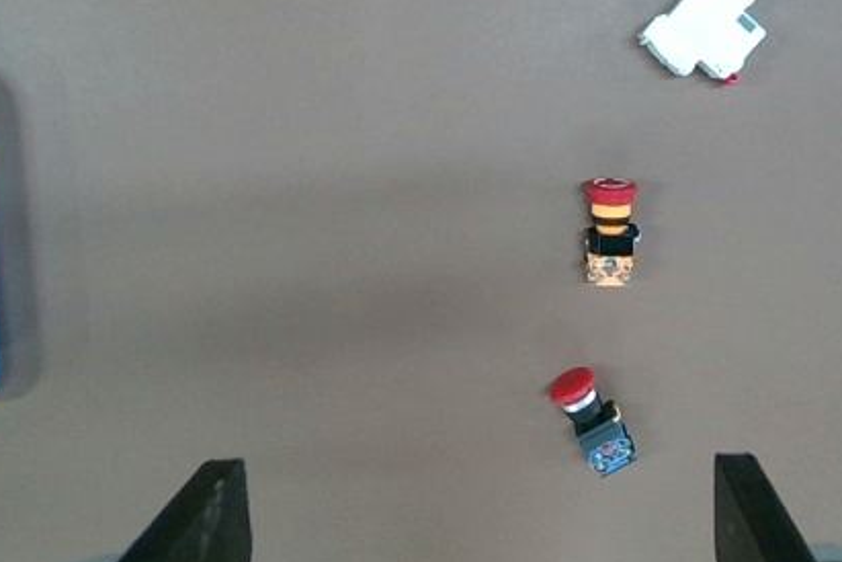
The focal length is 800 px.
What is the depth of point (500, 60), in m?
0.594
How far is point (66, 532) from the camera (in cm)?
64.7
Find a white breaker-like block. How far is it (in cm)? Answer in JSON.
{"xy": [707, 33], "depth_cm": 55.7}
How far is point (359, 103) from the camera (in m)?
0.597
